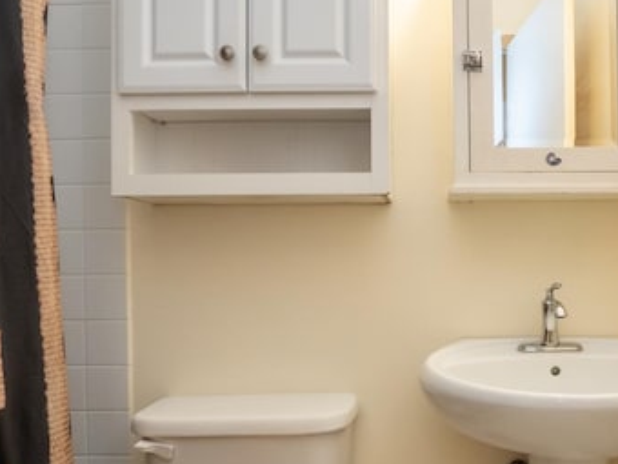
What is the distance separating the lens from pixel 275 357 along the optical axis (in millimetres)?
1275

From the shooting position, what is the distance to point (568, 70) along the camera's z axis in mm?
1116

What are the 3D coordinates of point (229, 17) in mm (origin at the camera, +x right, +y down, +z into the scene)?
(-151, -440, 1150)

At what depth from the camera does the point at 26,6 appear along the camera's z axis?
3.14 feet

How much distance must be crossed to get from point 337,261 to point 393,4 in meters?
0.63

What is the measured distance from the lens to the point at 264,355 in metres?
1.28

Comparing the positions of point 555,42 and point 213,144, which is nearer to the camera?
point 555,42

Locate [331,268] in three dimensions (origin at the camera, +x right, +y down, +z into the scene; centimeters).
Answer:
(6, 9, 127)

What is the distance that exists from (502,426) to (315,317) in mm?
570

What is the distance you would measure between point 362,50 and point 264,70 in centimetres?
21

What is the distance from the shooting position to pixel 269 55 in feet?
3.72

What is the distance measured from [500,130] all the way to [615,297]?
495 millimetres

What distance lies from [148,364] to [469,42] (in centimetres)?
106

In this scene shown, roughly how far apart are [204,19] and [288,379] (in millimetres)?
814

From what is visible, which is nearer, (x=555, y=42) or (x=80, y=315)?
(x=555, y=42)

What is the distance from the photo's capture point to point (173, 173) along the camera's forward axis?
1307 millimetres

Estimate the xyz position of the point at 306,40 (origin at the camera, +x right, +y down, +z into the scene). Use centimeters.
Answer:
(0, -39, 112)

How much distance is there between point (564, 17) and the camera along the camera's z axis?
3.66ft

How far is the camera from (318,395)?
4.02 ft

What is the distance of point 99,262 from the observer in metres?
1.35
